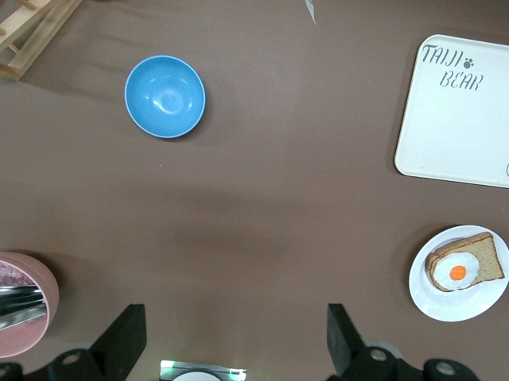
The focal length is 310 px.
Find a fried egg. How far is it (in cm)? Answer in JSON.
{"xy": [455, 273], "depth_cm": 62.8}
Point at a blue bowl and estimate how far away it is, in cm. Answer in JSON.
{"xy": [165, 90], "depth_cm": 54.7}
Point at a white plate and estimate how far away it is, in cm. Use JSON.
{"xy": [456, 305], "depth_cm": 66.9}
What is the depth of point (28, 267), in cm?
55.2
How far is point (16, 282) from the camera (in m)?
0.592
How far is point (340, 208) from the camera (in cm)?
63.1
